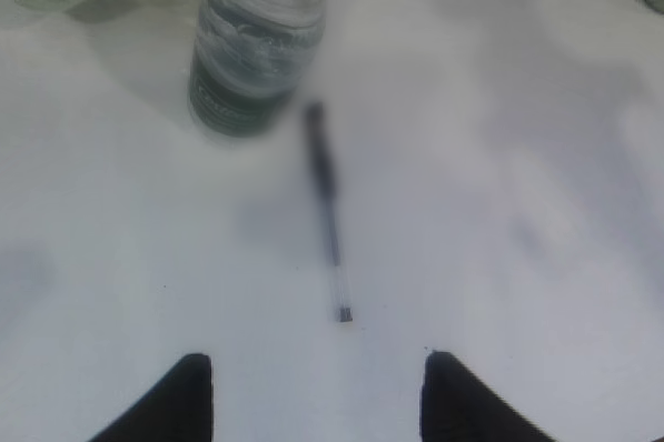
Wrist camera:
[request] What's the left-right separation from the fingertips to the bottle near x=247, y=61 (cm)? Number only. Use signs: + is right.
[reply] -3.2
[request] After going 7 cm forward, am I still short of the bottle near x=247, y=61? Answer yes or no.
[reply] Yes.
